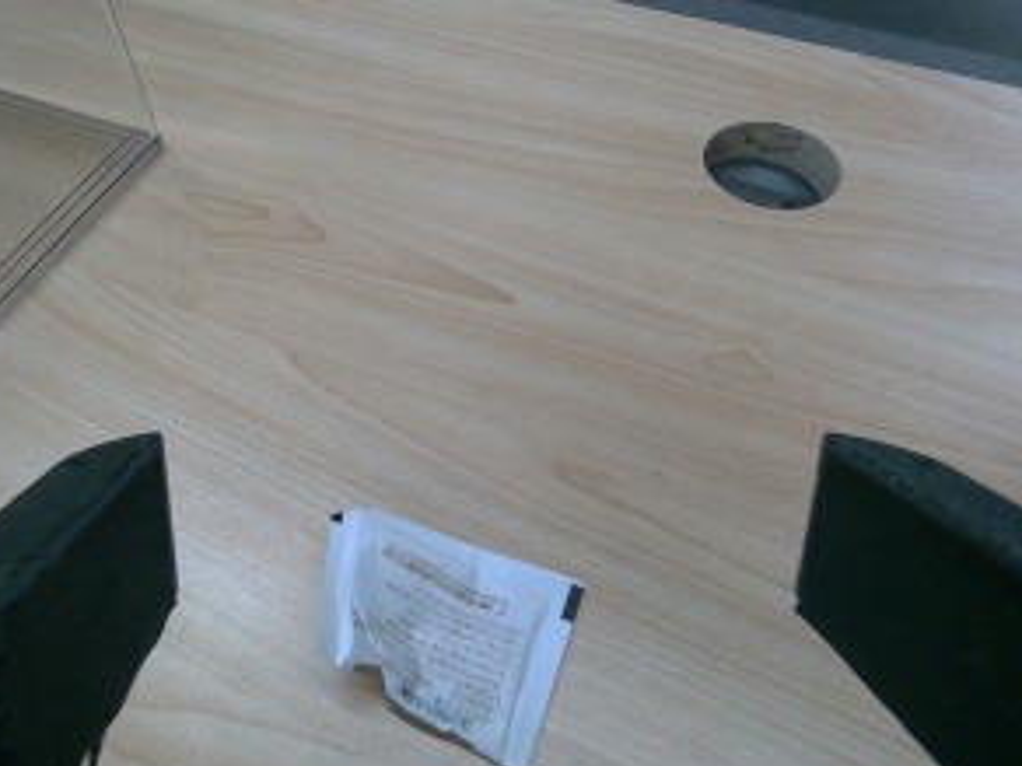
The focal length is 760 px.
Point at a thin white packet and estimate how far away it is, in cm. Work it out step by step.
Pixel: (446, 613)
Opposite edges: (328, 600), (556, 679)
Apparent span = sqrt((556 - 328)**2 + (679 - 600)**2) = 241 px
Physical span ~ 5.9 cm
Depth = focal length * physical span / apparent span = 760 * 5.9 / 241 = 18.6 cm
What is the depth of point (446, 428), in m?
0.228
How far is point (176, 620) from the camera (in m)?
0.199
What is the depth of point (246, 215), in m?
0.280
